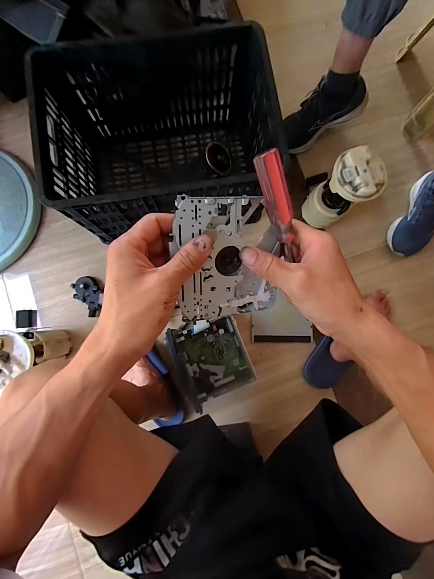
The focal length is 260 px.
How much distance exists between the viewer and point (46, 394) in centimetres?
21.2

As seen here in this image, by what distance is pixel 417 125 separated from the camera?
2.536 ft

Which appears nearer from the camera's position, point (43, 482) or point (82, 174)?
point (43, 482)

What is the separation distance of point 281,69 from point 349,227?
585mm

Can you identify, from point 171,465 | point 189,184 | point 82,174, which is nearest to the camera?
point 171,465

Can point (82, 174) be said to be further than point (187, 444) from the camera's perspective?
Yes

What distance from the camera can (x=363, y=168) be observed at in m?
0.543

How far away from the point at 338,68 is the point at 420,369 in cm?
73.3

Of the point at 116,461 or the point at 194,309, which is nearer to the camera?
the point at 194,309

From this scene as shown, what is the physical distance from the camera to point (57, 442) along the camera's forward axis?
0.219 metres

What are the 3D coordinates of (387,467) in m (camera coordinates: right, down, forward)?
(0.221, 0.231, 0.335)

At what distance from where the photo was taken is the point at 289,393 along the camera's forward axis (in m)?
0.766

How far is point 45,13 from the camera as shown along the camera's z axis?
562 millimetres

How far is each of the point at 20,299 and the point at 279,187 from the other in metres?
0.798

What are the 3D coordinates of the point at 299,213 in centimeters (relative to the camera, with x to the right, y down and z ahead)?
(24.6, -22.6, 77.0)

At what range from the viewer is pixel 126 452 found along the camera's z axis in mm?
329

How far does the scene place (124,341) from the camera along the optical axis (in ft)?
0.680

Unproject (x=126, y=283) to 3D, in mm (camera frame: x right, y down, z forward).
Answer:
(-73, -5, 209)

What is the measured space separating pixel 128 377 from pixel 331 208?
685mm

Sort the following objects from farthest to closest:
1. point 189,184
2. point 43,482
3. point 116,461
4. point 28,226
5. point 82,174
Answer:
point 28,226 > point 82,174 > point 189,184 > point 116,461 > point 43,482

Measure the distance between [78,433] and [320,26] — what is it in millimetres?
1213

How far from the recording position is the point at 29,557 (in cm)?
62.5

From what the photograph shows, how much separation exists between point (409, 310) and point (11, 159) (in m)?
1.251
